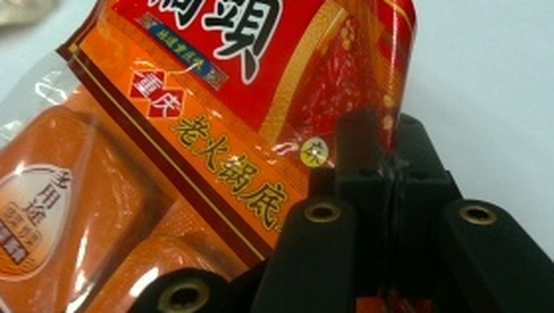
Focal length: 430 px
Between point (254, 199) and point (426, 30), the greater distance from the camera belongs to point (426, 30).
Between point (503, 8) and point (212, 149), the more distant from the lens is point (503, 8).
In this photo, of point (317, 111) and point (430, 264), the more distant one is point (317, 111).
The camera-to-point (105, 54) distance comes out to 0.175 meters.
